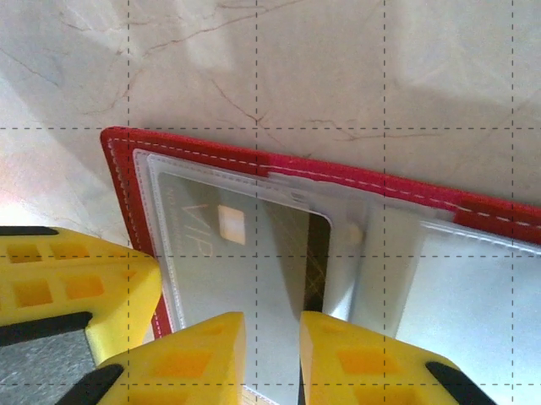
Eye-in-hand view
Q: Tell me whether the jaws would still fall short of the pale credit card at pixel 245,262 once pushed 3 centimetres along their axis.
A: No
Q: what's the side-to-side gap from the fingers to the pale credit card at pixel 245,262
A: Relative to the jaws, the side-to-side position of the pale credit card at pixel 245,262 is 0.8 centimetres left.
